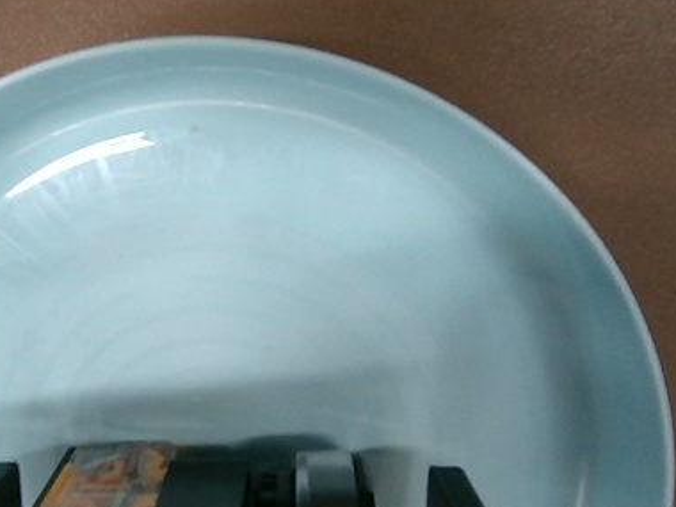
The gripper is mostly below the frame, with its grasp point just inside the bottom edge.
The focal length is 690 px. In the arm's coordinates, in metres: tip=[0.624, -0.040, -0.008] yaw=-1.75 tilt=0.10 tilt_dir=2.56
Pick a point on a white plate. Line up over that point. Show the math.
White plate: at (173, 239)
Where the gripper would land: (223, 503)
Gap right in the image ≈ -0.008 m
Gap up in the image ≈ 0.066 m
Image right, in the arm's axes = (cos(yaw), sin(yaw)) = (cos(-1.75), sin(-1.75)) = (-0.178, -0.984)
Image up, in the arm's axes = (-sin(yaw), cos(yaw)) = (0.984, -0.178)
Move = gap right · image right + gap up · image up = -0.008 · (-0.178, -0.984) + 0.066 · (0.984, -0.178) = (0.066, -0.004) m
New position = tip + move = (0.624, -0.040) + (0.066, -0.004) = (0.690, -0.044) m
Length of the move = √(0.066² + (-0.004)²) = 0.066 m
Lined up already (within 0.02 m)? 0.066 ≥ 0.02, so no
